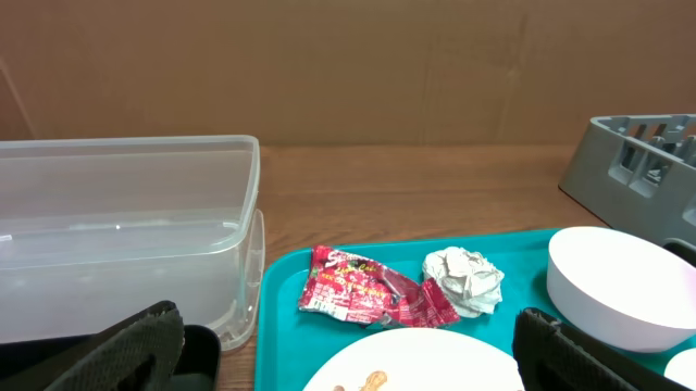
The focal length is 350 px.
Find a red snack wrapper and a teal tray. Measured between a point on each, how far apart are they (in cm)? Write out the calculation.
Red snack wrapper: at (356, 291), depth ~ 30.5 cm
Teal tray: at (302, 337), depth ~ 28.2 cm
Gap in the image plane ~ 5.3 cm
Depth gap = 30.5 - 28.2 = 2.3 cm
Distance = sqrt(gap in the image plane**2 + depth gap**2) = sqrt(5.3**2 + 2.3**2) = 5.8 cm
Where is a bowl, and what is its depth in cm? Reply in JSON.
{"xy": [620, 281], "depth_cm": 28.8}
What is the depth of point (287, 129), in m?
0.608
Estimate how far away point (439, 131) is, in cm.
63.0
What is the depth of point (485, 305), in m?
0.294
